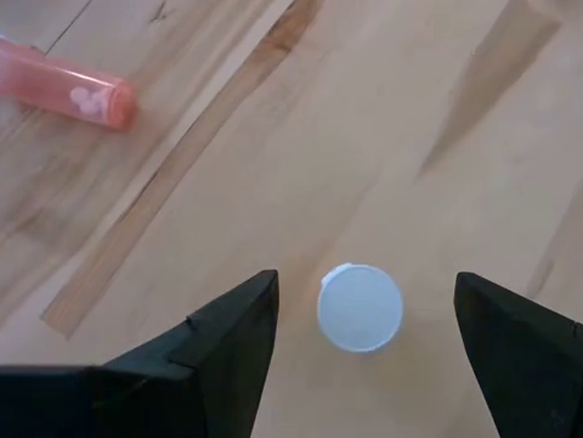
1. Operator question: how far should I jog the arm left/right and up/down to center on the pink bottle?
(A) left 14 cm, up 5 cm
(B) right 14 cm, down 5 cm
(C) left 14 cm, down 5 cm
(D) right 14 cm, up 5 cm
(A)
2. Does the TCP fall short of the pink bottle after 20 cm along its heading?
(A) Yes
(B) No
(B)
